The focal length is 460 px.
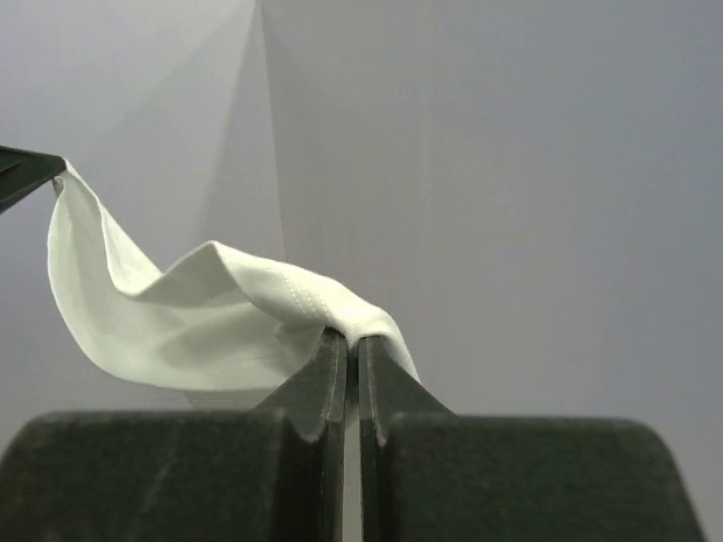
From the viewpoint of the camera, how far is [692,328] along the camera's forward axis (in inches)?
21.38

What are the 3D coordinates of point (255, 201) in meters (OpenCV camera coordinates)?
(-0.227, -0.150, 0.983)

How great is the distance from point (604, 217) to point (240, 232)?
0.68 m

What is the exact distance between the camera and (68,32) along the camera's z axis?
69.0cm

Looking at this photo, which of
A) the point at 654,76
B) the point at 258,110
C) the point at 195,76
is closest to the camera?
the point at 654,76

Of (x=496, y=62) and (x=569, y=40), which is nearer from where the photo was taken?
(x=569, y=40)

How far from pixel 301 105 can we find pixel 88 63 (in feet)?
1.21

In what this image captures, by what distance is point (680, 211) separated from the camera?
0.52 meters

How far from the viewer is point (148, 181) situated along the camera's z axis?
0.81m

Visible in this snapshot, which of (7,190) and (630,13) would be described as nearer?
(7,190)

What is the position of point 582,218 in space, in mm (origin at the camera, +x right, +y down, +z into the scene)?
(291, -69, 602)

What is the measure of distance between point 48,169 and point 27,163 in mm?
16

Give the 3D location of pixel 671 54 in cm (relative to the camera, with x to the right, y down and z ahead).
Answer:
(33.6, -23.5, 49.5)

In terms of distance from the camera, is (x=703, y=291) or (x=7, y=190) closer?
(x=7, y=190)

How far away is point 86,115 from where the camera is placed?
0.73 m

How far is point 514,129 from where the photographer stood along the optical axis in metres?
0.64

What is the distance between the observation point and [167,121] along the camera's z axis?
0.82m

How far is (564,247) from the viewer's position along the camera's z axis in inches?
24.71

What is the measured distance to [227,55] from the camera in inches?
34.65

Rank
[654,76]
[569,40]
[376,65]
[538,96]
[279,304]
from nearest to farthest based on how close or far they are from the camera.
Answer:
[279,304] < [654,76] < [569,40] < [538,96] < [376,65]

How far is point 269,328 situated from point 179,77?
0.81 metres

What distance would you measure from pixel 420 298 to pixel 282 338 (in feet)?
2.26

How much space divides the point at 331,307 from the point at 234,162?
867 millimetres
